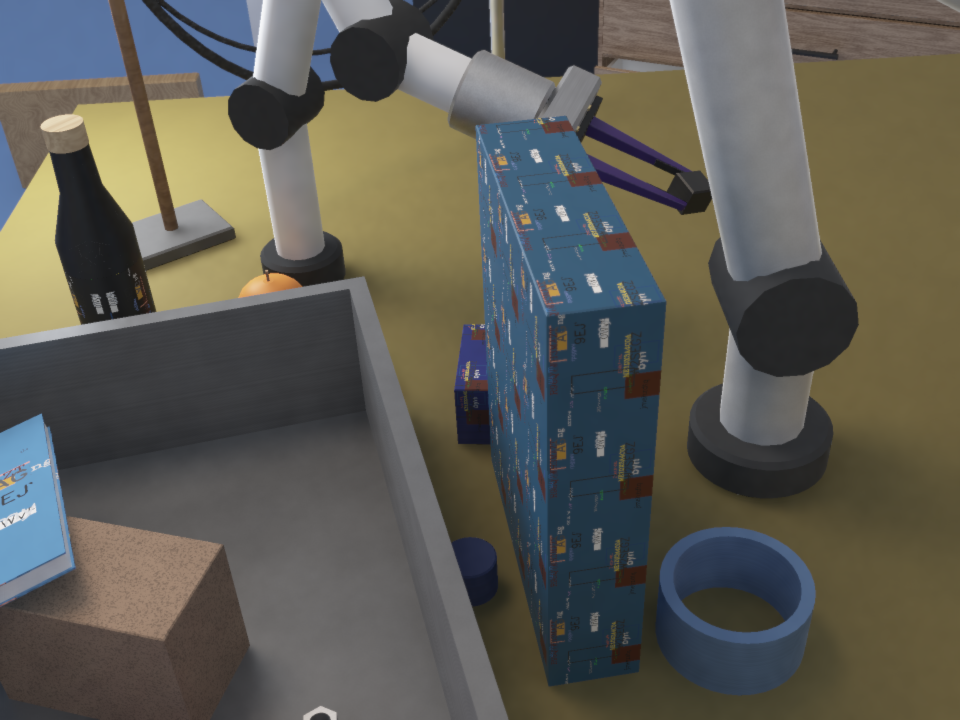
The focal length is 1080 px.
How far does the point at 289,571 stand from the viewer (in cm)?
73.8

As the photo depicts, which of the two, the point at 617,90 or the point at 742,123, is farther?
the point at 617,90

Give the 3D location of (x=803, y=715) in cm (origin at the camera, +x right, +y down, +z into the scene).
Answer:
(19.0, 20.8, 63.5)

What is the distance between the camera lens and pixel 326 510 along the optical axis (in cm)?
78.4

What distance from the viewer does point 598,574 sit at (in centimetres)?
60.4

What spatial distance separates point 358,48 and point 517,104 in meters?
0.127

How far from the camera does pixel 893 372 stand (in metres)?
0.889

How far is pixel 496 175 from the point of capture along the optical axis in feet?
1.984

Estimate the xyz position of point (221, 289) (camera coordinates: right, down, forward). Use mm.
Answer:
(-246, -67, 1032)

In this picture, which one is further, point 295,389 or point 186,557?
point 295,389

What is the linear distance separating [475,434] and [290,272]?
0.270m

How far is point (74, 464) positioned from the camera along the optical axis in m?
0.831

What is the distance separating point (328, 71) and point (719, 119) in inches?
105.44

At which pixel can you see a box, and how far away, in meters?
[569, 392], 0.523 meters

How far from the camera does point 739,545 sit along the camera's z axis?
69.0cm

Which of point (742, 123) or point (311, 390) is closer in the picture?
point (742, 123)

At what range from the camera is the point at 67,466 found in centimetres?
83.1

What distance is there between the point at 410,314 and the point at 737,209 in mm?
393

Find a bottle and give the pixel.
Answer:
(93, 231)
